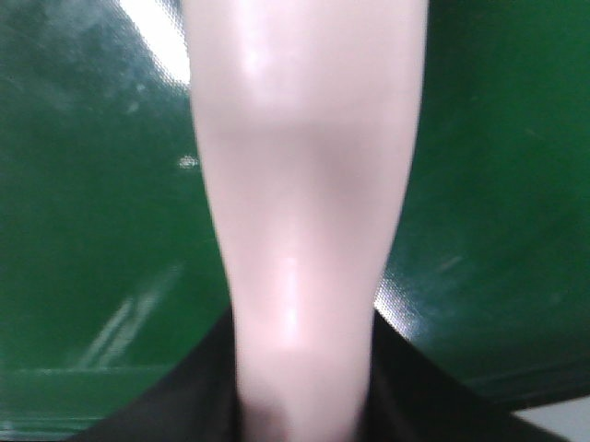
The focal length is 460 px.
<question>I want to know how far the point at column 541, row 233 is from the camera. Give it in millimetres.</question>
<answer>165</answer>
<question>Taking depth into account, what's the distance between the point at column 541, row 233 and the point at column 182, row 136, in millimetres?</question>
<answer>132</answer>
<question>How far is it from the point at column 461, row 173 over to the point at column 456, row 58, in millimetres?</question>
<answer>39</answer>
